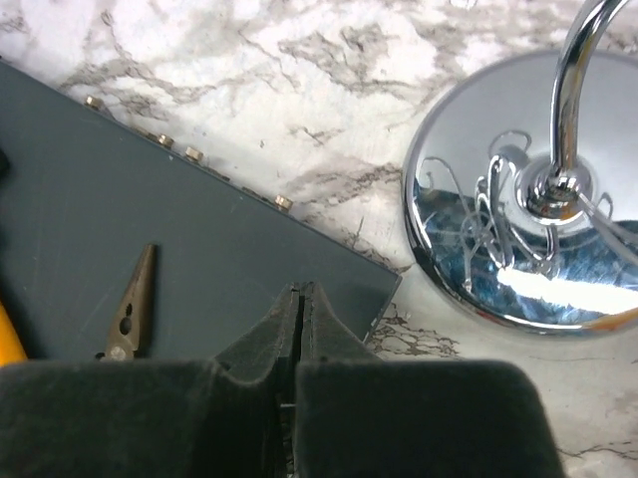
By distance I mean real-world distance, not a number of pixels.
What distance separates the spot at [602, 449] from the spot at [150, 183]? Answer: 27.3 cm
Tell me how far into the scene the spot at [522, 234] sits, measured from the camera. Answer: 19.2 cm
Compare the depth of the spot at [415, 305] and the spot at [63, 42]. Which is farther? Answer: The spot at [63, 42]
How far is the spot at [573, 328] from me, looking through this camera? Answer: 18.6 cm
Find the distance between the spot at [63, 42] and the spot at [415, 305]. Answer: 33.1 cm
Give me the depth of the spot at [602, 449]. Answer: 19.1 cm
